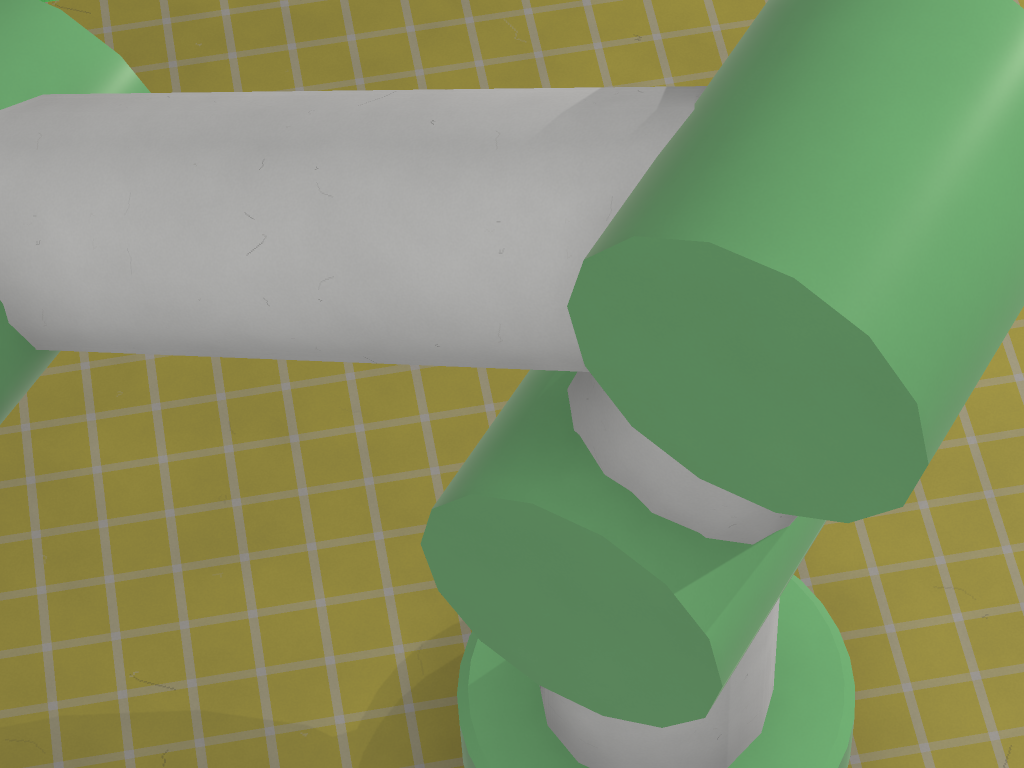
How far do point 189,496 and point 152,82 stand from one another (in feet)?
0.71

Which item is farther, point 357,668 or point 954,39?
point 357,668

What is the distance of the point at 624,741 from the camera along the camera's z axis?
1.05 metres

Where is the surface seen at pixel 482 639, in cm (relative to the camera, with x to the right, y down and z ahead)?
(-1.0, 8.3, 101.1)

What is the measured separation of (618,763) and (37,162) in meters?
0.29

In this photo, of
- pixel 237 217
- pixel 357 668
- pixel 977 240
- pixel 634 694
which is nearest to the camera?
pixel 977 240

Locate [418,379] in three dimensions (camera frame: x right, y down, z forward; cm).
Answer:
(-3.7, -0.2, 122.5)

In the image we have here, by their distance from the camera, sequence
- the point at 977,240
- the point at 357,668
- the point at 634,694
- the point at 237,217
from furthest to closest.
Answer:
1. the point at 357,668
2. the point at 634,694
3. the point at 237,217
4. the point at 977,240

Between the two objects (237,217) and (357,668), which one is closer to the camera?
(237,217)

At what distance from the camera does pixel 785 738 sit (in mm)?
1083

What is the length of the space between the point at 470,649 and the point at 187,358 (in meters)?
0.20

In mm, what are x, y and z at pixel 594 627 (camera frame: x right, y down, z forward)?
(26, 75, 966)

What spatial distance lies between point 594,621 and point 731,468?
0.396 ft

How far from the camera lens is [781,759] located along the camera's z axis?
107.9cm

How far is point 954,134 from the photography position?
81.4cm

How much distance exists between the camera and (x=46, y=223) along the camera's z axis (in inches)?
37.10

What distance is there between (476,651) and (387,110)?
27.2 cm

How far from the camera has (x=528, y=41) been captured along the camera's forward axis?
4.367ft

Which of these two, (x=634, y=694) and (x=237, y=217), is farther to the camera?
(x=634, y=694)

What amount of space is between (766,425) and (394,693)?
341 millimetres

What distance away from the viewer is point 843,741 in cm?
108.5

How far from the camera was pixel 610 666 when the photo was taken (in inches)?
38.54

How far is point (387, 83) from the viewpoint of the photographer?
1319mm
